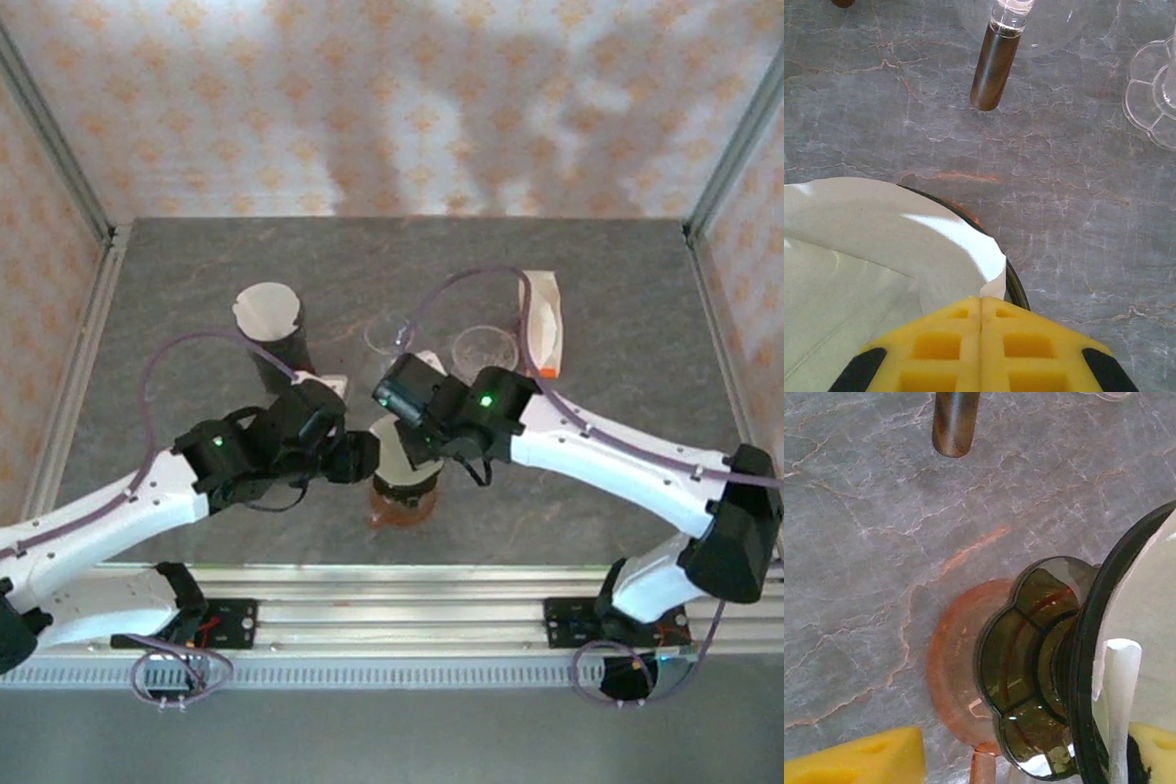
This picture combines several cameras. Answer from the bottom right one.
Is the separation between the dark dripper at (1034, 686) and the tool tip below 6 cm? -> Nope
